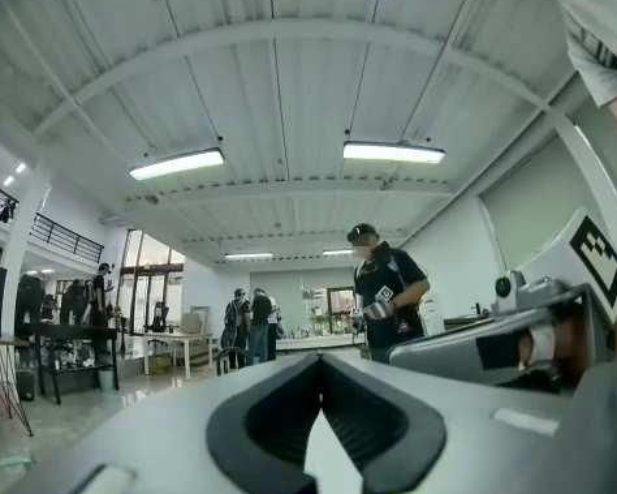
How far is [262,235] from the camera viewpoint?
412.4cm

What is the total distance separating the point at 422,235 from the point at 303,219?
2.50 metres

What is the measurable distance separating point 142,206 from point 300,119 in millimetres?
2915

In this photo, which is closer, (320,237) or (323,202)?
(323,202)

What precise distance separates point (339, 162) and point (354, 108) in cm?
72.9

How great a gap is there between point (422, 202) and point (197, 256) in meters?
4.85

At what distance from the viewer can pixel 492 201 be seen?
2.18 meters

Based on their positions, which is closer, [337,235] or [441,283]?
[441,283]

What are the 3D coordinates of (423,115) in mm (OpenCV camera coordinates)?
(1151, -1375, 1638)

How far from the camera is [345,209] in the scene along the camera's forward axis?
3332 millimetres

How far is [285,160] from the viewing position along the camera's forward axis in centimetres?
227.4

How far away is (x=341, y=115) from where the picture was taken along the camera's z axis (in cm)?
172.0

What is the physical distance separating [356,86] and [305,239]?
118.63 inches

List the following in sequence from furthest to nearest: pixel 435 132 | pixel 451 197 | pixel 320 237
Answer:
pixel 320 237 > pixel 451 197 > pixel 435 132

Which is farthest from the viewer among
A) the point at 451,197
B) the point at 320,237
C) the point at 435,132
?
the point at 320,237

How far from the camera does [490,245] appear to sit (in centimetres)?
215.8

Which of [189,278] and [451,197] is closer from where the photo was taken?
[451,197]

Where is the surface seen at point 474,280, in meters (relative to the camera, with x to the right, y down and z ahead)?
(2.555, 0.486, 2.420)

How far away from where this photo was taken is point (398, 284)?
42.13 inches

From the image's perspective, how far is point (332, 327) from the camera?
4251 mm

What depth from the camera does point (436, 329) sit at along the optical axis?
2.84 metres

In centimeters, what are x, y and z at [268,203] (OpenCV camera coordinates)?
(-63.5, -69.0, 310.2)

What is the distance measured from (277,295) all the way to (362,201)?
280.3 centimetres
